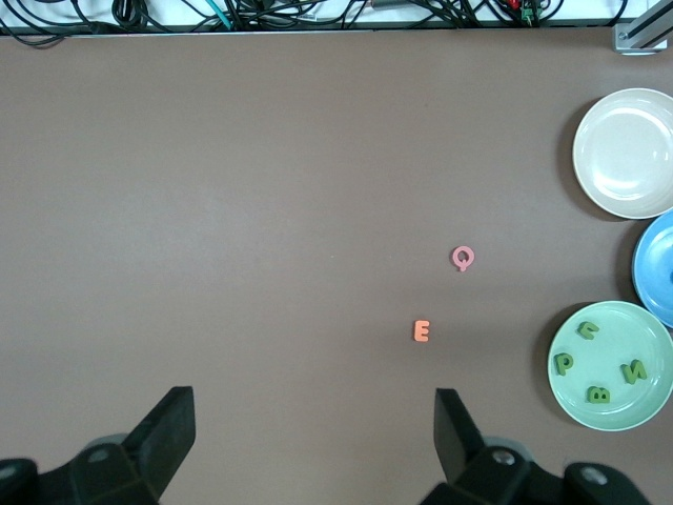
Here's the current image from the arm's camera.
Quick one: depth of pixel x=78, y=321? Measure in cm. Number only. 63
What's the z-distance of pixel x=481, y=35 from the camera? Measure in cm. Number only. 64
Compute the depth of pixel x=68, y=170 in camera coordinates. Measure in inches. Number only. 25
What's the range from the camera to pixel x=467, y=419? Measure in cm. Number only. 13
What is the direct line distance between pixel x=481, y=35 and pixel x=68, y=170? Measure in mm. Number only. 676
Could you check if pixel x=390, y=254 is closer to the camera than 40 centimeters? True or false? False
